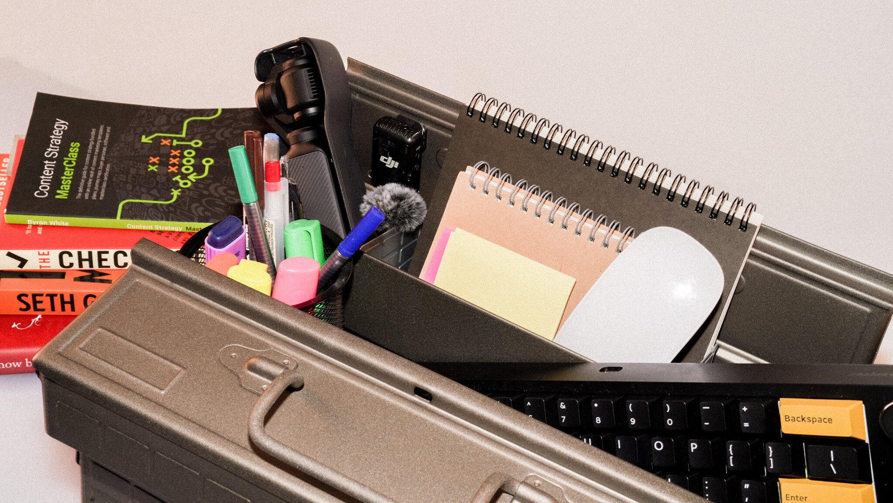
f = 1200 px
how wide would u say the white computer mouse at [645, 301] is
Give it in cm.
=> roughly 5.2 centimetres
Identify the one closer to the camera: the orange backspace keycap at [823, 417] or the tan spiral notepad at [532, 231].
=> the orange backspace keycap
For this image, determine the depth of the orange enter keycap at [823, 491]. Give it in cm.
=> roughly 50.3 centimetres
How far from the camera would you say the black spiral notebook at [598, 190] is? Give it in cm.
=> roughly 59.3 centimetres
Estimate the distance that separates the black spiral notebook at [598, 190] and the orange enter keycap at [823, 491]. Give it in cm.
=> roughly 18.0 centimetres
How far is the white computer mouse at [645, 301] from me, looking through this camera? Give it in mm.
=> roughly 562 millimetres
